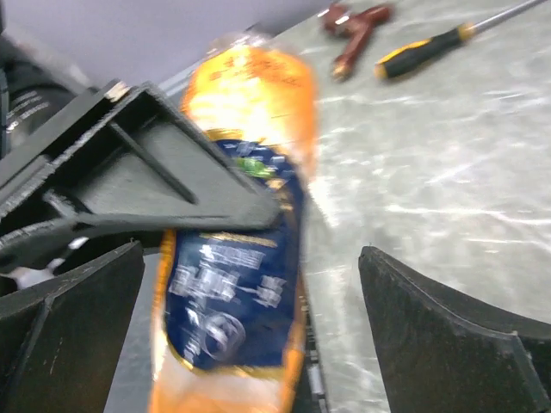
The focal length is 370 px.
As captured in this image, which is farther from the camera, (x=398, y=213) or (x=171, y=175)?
(x=398, y=213)

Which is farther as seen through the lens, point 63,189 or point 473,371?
point 63,189

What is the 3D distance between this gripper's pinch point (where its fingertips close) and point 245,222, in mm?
13

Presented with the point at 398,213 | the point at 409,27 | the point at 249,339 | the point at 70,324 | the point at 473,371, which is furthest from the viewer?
the point at 409,27

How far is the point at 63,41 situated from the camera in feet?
1.81

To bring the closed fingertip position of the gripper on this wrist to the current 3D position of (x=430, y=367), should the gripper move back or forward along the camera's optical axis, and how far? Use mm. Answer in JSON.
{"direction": "back", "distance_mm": 64}

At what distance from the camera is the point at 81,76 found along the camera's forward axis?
61.1cm

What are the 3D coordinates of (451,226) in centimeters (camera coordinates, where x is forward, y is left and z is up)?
(39.9, -18.6, -2.1)

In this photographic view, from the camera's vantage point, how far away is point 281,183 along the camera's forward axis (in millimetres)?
167

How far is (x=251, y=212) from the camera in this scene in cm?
15.8

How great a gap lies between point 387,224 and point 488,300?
123mm

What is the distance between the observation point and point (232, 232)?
15.9cm

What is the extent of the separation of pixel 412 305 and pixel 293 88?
11.9cm

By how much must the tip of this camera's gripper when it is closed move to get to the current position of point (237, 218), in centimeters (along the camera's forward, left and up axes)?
(0.8, 0.6, 1.3)

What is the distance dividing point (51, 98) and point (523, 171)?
41.0 centimetres

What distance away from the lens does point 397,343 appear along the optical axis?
10.7cm

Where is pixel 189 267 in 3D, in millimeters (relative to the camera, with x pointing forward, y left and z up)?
(156, 36, -25)

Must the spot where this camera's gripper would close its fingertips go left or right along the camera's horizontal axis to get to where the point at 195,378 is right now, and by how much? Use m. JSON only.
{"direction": "left", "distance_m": 0.022}

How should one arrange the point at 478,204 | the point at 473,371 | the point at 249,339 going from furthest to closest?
the point at 478,204 > the point at 249,339 > the point at 473,371

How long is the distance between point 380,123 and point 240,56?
0.32m

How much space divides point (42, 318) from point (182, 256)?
0.08 m

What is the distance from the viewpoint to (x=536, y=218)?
0.36m

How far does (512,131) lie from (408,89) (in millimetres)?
122

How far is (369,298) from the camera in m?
0.14

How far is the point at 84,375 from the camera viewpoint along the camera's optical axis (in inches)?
3.97

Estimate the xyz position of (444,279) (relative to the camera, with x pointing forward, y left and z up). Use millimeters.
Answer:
(392, -176, -76)

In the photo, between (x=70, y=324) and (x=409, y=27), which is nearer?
(x=70, y=324)
